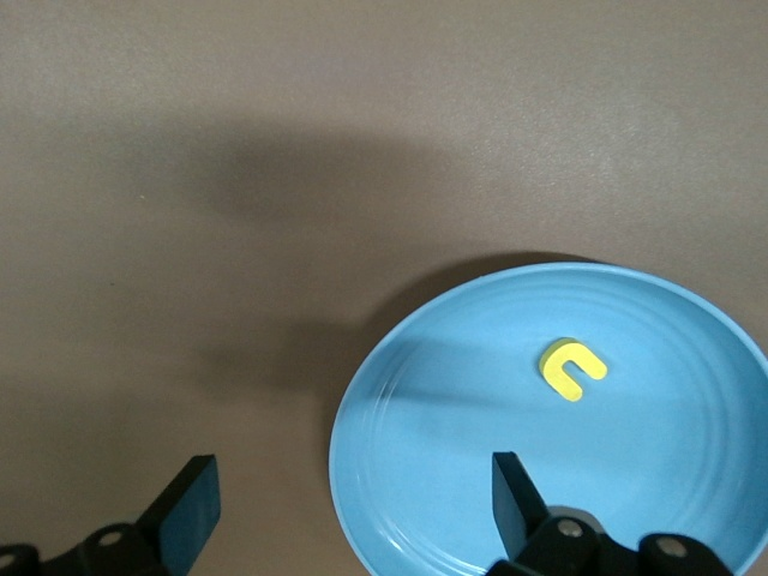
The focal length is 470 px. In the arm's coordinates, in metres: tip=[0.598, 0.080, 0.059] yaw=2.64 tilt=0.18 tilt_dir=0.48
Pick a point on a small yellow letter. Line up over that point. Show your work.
Small yellow letter: pixel (555, 367)
Where the gripper would land: (371, 395)
Gap right in the image ~ 0.080 m
Gap up in the image ~ 0.013 m
Image right, in the arm's axes = (cos(yaw), sin(yaw)) = (cos(2.64), sin(2.64)) = (-0.877, 0.481)
Image up, in the arm's axes = (-sin(yaw), cos(yaw)) = (-0.481, -0.877)
Move = gap right * image right + gap up * image up = 0.080 * (-0.877, 0.481) + 0.013 * (-0.481, -0.877) = (-0.076, 0.027) m
New position = tip + move = (0.598, 0.080) + (-0.076, 0.027) = (0.522, 0.107) m
Distance to move = sqrt((-0.076)**2 + 0.027**2) = 0.081 m
Lined up before the move (within 0.02 m)? 0.081 >= 0.02, so no
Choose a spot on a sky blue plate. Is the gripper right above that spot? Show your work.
Sky blue plate: pixel (479, 481)
Where the gripper would land: (371, 395)
Gap right in the image ~ 0.051 m
Gap up in the image ~ -0.052 m
Image right, in the arm's axes = (cos(yaw), sin(yaw)) = (cos(2.64), sin(2.64)) = (-0.877, 0.481)
Image up, in the arm's axes = (-sin(yaw), cos(yaw)) = (-0.481, -0.877)
Move = gap right * image right + gap up * image up = 0.051 * (-0.877, 0.481) + (-0.052) * (-0.481, -0.877) = (-0.020, 0.070) m
New position = tip + move = (0.598, 0.080) + (-0.020, 0.070) = (0.578, 0.150) m
Distance to move = sqrt((-0.020)**2 + 0.070**2) = 0.073 m
Lined up (within 0.02 m)? 0.073 >= 0.02, so no
